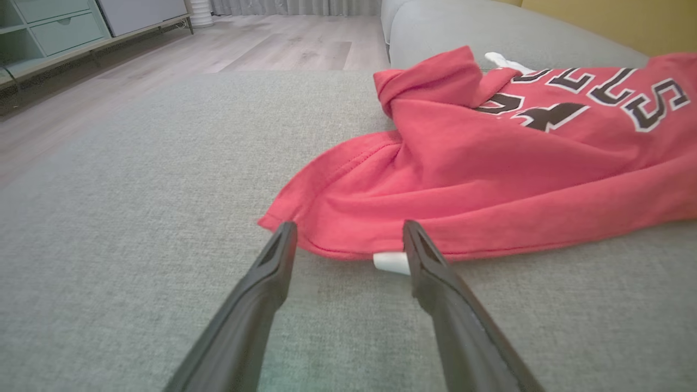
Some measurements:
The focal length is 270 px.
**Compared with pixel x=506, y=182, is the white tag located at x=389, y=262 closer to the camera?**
yes

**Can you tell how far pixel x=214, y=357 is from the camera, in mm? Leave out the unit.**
56

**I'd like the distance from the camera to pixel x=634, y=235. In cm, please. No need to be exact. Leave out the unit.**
14

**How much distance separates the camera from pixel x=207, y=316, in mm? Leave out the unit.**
118

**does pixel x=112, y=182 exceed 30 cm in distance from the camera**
no

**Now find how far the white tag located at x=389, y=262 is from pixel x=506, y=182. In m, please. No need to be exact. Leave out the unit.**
0.08

